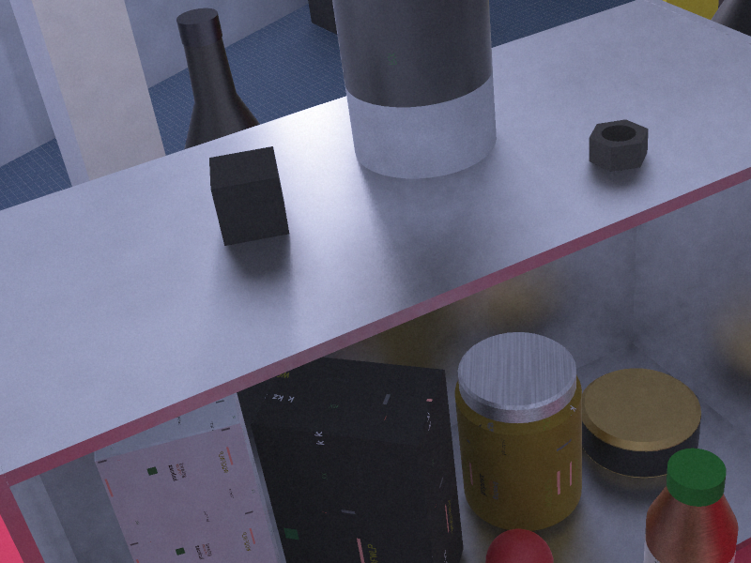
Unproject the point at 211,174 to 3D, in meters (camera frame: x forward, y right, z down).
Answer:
(0.482, -0.077, -0.050)

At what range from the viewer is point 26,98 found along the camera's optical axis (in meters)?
3.26

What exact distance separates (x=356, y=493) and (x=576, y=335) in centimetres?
28.4

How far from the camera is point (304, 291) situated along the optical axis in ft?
1.48

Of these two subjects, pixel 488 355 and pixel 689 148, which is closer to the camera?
pixel 689 148

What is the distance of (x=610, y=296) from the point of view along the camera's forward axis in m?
0.80

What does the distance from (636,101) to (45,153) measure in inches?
118.44

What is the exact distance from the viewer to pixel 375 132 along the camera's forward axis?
0.51 m

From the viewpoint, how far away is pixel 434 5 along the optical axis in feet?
1.53

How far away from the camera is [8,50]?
10.368 ft

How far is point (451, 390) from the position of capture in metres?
0.77

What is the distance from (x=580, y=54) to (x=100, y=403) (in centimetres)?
36.2

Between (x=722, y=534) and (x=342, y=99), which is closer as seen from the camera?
(x=722, y=534)

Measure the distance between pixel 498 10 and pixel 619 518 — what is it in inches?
131.78

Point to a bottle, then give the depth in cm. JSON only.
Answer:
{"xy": [692, 513], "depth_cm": 54.7}

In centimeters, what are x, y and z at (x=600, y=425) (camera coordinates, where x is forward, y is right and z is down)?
(72.0, 15.8, 10.1)

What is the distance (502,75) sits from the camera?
60.5 cm

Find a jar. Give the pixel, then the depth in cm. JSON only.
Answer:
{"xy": [520, 431], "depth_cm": 63.7}

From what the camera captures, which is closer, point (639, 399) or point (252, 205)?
point (252, 205)
